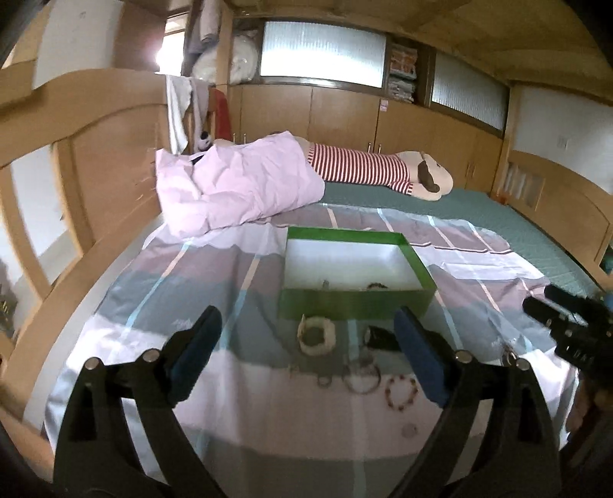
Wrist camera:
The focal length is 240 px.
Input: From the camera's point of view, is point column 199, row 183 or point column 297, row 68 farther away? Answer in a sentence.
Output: Between point column 199, row 183 and point column 297, row 68, the one that lies farther from the camera is point column 297, row 68.
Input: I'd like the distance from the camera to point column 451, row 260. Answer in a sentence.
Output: Along the camera's viewing axis, point column 451, row 260 is 576 millimeters out.
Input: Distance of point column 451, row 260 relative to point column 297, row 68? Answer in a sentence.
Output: Point column 297, row 68 and point column 451, row 260 are 1222 millimeters apart.
